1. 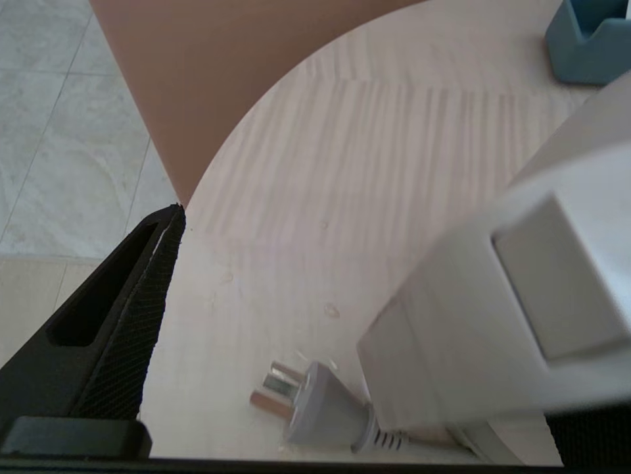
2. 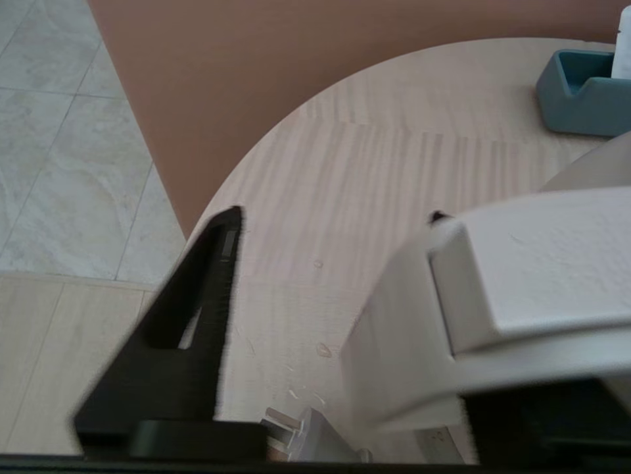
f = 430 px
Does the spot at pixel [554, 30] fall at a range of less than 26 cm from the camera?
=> no
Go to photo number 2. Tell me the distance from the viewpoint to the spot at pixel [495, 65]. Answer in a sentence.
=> The spot at pixel [495, 65] appears at a camera distance of 37.7 cm.
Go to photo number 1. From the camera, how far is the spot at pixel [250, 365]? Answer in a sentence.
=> The image puts the spot at pixel [250, 365] at a depth of 22.3 cm.
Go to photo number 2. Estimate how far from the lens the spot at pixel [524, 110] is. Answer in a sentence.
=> The distance between the lens and the spot at pixel [524, 110] is 35.5 cm.
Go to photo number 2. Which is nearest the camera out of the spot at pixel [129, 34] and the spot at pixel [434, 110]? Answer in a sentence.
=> From the camera's viewpoint, the closer of the spot at pixel [129, 34] and the spot at pixel [434, 110] is the spot at pixel [434, 110].
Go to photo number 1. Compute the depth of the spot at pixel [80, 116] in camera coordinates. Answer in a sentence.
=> The distance between the camera and the spot at pixel [80, 116] comes out to 123.7 cm.
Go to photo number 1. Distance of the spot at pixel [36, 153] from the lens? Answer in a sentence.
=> The z-distance from the camera to the spot at pixel [36, 153] is 117.3 cm.
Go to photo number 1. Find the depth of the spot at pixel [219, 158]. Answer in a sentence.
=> The camera sees the spot at pixel [219, 158] at a depth of 27.7 cm.
